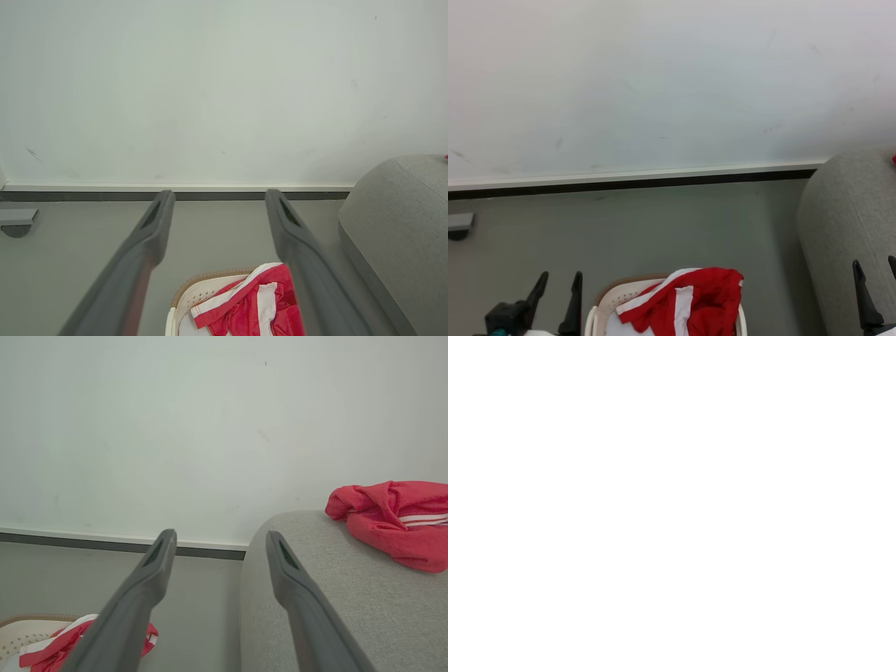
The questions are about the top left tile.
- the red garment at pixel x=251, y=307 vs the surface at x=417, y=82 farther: the surface at x=417, y=82
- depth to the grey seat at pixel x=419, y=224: 45.5 cm
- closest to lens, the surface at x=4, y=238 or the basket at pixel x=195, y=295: the basket at pixel x=195, y=295
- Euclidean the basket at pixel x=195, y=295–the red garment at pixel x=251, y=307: 11.3 cm
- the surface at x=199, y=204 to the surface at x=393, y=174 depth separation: 27.1 cm
